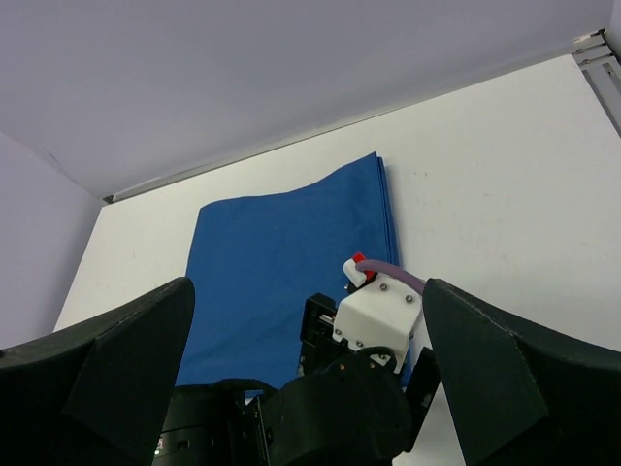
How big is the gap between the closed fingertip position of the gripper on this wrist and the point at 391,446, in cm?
11.1

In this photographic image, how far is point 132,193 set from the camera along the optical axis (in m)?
1.035

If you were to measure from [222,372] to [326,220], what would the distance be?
0.931 feet

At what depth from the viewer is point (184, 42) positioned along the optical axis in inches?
26.65

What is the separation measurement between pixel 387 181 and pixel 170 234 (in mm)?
485

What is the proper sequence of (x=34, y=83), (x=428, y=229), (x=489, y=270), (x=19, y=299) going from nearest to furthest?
(x=489, y=270) < (x=428, y=229) < (x=34, y=83) < (x=19, y=299)

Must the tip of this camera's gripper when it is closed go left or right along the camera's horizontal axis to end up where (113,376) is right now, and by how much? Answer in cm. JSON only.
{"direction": "left", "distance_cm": 4.3}

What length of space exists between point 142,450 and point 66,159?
1050 mm

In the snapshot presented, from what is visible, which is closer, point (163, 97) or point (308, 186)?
point (308, 186)

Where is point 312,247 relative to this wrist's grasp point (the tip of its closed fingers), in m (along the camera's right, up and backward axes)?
(0.010, -0.006, -0.468)

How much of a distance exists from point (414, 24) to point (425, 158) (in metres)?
0.229

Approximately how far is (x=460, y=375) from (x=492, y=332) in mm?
27

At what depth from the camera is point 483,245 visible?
0.513 meters

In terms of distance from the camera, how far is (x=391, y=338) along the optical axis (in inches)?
10.91

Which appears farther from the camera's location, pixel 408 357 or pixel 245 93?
pixel 245 93

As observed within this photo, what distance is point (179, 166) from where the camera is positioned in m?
0.972

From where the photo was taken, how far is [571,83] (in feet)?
1.920

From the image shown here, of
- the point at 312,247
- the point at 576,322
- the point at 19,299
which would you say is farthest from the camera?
the point at 19,299

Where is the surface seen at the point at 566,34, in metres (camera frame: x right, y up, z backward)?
(0.440, 0.337, -0.646)

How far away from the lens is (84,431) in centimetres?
7.9

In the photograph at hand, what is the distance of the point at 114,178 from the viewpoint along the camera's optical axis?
40.04 inches

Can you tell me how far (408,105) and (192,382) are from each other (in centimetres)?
62.7

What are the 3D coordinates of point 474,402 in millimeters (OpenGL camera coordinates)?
(44, -45, -100)

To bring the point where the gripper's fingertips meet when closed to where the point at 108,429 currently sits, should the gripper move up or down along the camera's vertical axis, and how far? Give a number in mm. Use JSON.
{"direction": "down", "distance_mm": 27}

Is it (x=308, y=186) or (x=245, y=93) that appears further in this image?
(x=245, y=93)

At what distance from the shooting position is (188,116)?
2.718 ft

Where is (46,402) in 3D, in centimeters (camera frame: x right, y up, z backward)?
(-4.7, -3.1, -6.8)
